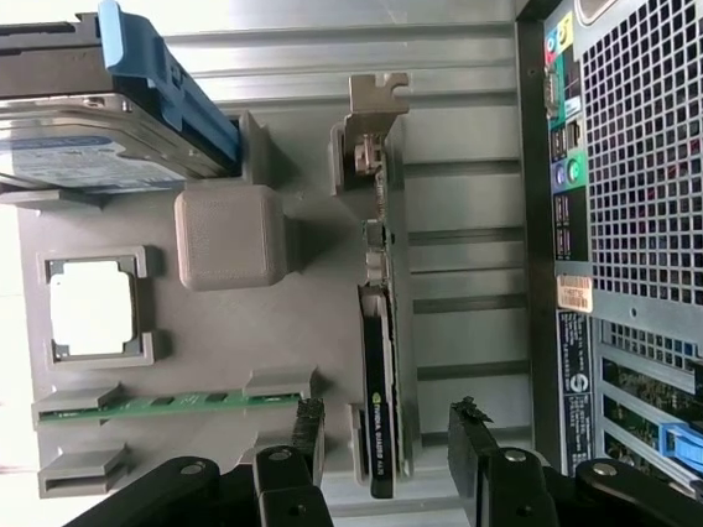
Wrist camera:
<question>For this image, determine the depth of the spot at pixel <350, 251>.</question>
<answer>About 28.0 cm.</answer>
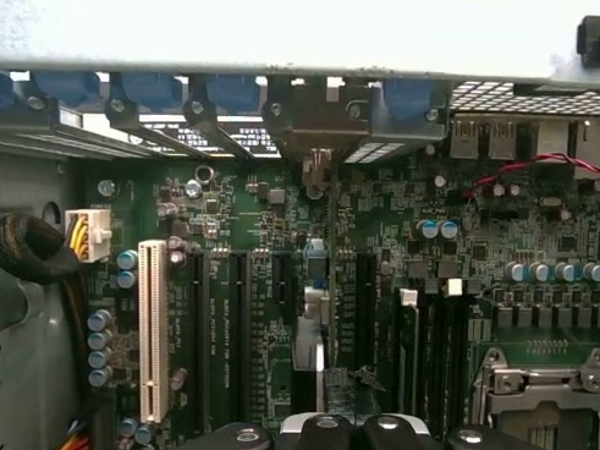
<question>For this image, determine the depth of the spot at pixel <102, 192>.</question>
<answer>About 23.6 cm.</answer>
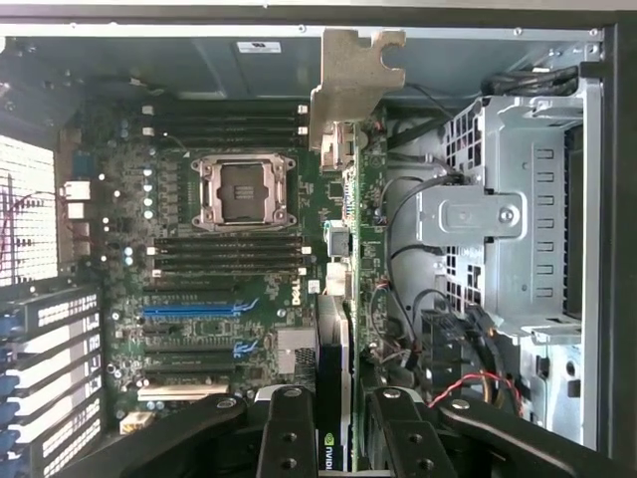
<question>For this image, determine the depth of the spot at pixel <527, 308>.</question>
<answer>About 32.0 cm.</answer>
